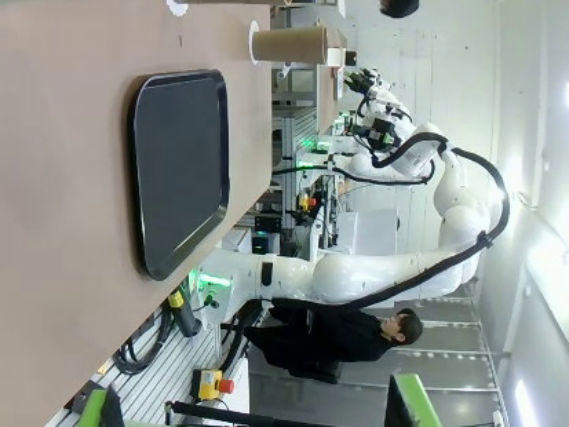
Operator: Let me know the depth of pixel <163, 51>. Tell me briefly.
Robot: Roughly 61.6 centimetres from the viewpoint.
Operator: camera to pixel <393, 28> distance pls
Tell me briefly.
Robot: Somewhere near 508.1 centimetres.
Operator: Depth-wise, which is further back, pixel <502, 117> or pixel <21, 318>? Answer in a sentence.
Robot: My answer is pixel <502, 117>.
Operator: Which one is more distant from the lens: pixel <190, 40> or pixel <218, 156>? Answer in a sentence.
Robot: Pixel <218, 156> is further away.
Operator: Compute the depth of pixel <473, 316> in camera coordinates. Tell me briefly.
Robot: Somewhere near 514.7 centimetres.
Operator: Find the real distance, not the image one, between pixel <473, 316> and pixel <190, 40>. Tell me briefly.
Robot: About 515.9 centimetres.
Operator: Pixel <21, 318> to pixel <163, 51>, how far? Tell me briefly.
Robot: Approximately 39.3 centimetres.
Operator: Taking depth into account, what's the distance between pixel <393, 28> and pixel <218, 156>? Tell me briefly.
Robot: ~482.4 centimetres
